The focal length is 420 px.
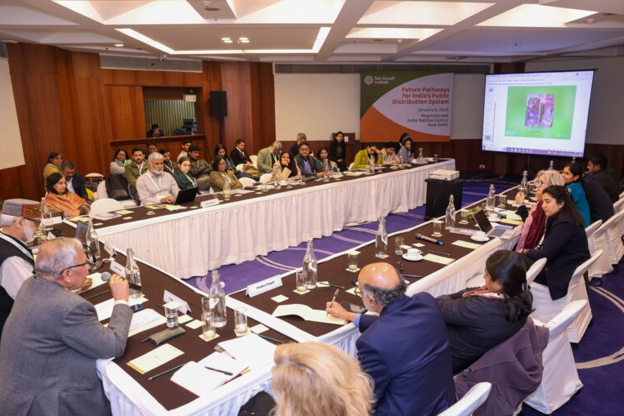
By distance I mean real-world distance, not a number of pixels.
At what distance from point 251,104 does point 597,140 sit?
8584mm

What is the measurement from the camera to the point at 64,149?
322 inches

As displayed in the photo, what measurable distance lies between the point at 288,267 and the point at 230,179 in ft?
6.77

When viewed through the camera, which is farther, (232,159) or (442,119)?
(442,119)

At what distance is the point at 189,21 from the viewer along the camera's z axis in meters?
5.55

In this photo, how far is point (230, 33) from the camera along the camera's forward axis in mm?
6630

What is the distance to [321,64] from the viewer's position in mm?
11259

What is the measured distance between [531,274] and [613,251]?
9.98 ft

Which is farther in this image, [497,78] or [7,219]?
[497,78]

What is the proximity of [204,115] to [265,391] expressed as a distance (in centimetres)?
952

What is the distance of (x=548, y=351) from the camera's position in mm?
2426

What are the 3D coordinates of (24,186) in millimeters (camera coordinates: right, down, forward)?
(-4982, -368, 7329)

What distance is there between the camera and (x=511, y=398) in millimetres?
2030

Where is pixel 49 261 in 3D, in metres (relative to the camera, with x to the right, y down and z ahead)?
(-1.17, 0.24, 1.88)

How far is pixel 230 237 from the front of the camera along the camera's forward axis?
512cm

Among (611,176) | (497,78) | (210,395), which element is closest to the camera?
(210,395)

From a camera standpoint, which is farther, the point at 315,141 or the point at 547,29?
the point at 315,141

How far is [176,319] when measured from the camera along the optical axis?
2.21m

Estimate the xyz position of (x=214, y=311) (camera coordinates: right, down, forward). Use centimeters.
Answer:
(-51, 55, 221)

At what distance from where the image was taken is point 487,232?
388 cm

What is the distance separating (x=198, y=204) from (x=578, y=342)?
4.04 metres

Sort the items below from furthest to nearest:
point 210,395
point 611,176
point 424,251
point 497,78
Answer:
point 497,78
point 611,176
point 424,251
point 210,395

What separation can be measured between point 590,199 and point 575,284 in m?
1.66
